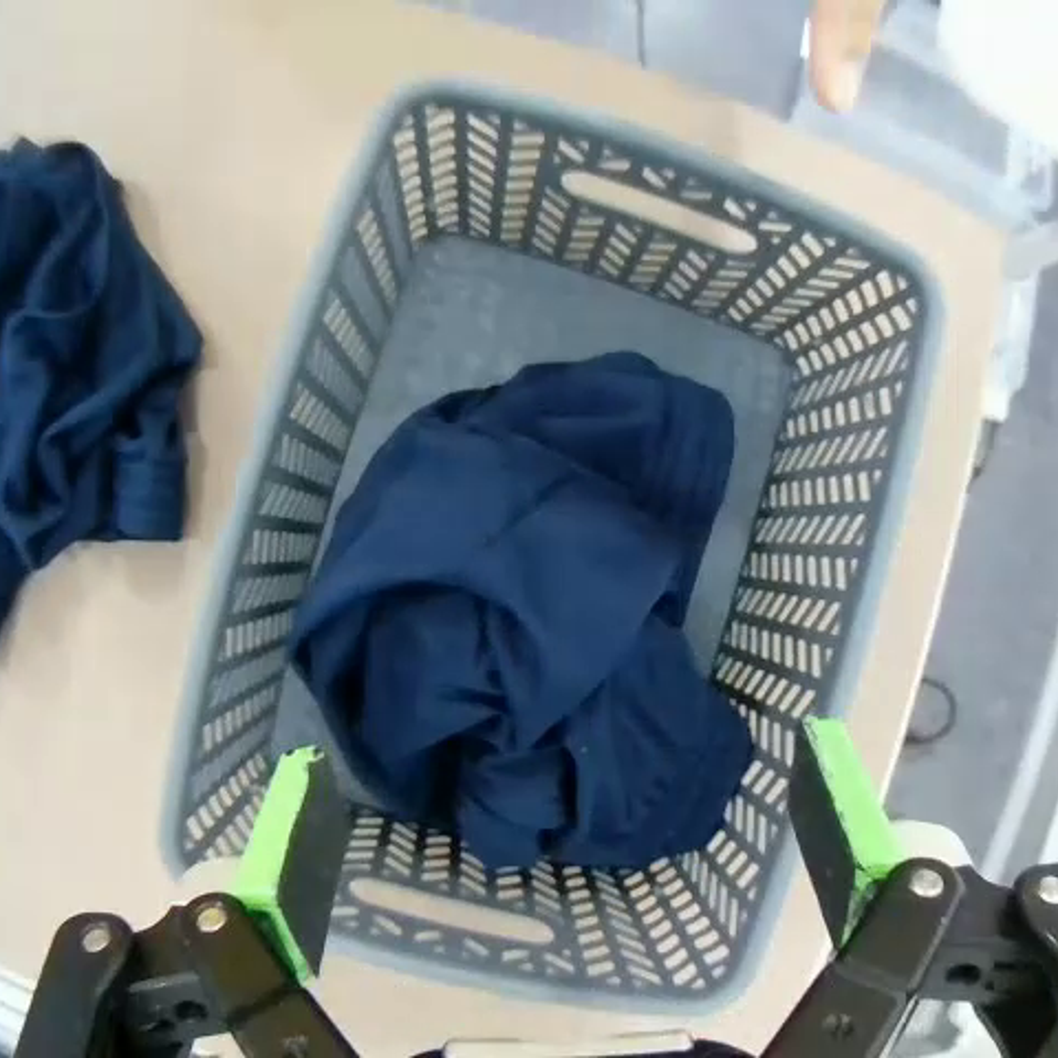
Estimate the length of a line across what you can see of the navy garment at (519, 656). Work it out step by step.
Physical size ≈ 19.4 cm
Edges: (504, 386), (531, 861)
Size in the image = √((531 - 504)² + (861 - 386)²) = 476 px
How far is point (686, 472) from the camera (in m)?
0.343
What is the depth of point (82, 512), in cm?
30.8
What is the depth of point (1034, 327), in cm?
144.0
